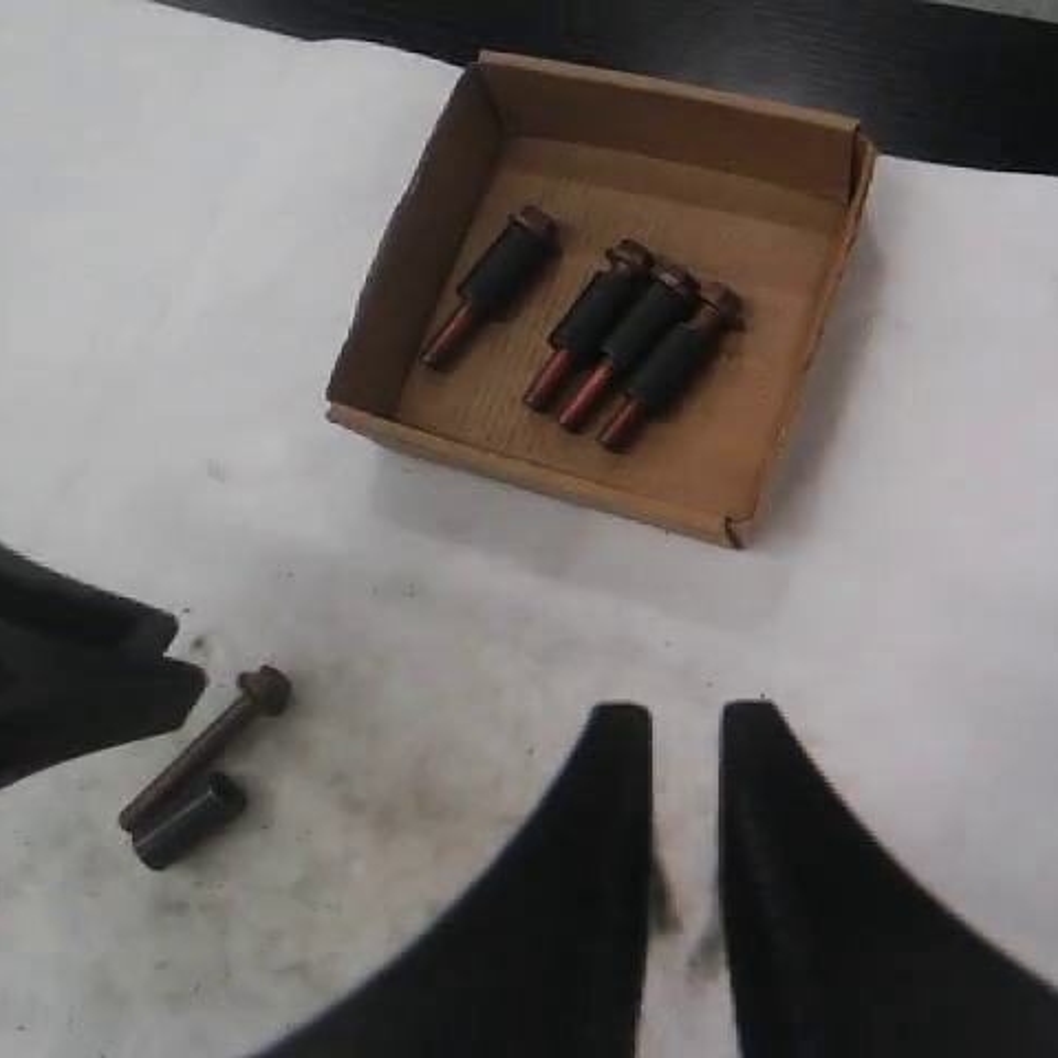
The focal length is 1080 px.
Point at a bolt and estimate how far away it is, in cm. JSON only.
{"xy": [265, 688], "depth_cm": 38.6}
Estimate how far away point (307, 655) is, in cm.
40.0
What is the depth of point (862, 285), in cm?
40.8
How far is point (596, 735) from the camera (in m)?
0.104
